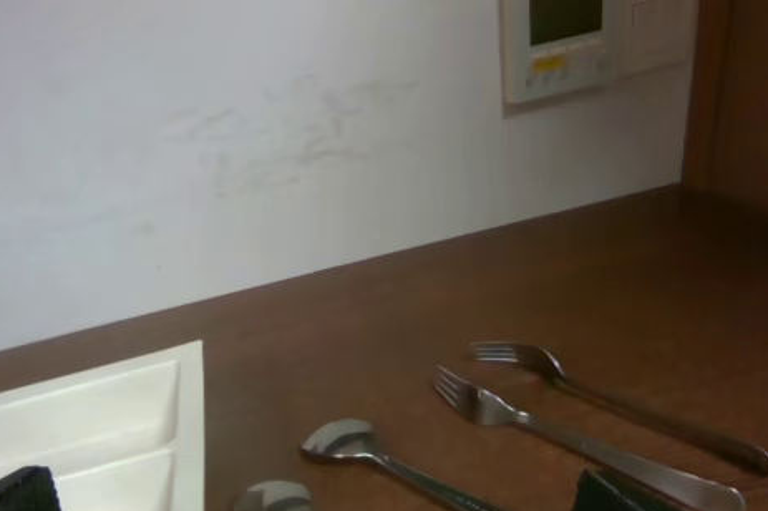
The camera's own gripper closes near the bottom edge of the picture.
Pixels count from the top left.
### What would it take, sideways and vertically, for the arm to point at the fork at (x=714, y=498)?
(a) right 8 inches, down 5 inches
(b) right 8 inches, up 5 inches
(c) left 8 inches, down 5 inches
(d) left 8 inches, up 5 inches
a

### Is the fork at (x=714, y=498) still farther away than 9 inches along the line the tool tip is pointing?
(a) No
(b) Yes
a

